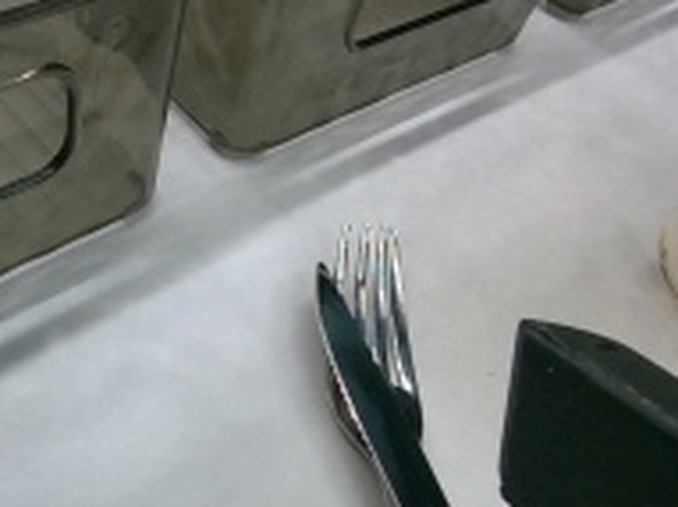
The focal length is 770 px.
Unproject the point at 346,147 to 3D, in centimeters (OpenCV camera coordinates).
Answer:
(0.1, -3.4, 26.0)

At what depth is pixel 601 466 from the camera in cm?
8.9

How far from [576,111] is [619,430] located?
24.2 centimetres

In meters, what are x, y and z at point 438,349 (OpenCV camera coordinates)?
(0.026, 0.026, 0.215)

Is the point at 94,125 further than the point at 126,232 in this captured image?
No

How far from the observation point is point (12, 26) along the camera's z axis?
138mm

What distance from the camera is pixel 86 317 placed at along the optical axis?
18.8 cm

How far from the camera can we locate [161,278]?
204mm

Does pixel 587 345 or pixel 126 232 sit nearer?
pixel 587 345

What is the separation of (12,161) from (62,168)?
4.0 cm

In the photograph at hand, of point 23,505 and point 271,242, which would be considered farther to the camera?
point 271,242

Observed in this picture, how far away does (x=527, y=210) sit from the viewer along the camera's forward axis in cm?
26.5

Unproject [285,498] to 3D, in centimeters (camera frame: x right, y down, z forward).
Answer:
(-1.2, 5.6, 17.3)

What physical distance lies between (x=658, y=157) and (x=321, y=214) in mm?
138

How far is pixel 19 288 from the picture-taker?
0.615 feet

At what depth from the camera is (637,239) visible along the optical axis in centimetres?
27.0

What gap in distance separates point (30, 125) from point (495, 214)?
0.15 m

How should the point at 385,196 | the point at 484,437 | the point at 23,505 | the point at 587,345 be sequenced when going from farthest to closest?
the point at 385,196
the point at 484,437
the point at 23,505
the point at 587,345

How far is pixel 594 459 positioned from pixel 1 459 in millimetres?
124

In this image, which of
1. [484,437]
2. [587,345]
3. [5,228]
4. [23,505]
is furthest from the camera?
[484,437]

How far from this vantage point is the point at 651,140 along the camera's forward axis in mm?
312

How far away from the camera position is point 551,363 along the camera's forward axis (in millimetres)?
95

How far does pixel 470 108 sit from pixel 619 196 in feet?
0.19
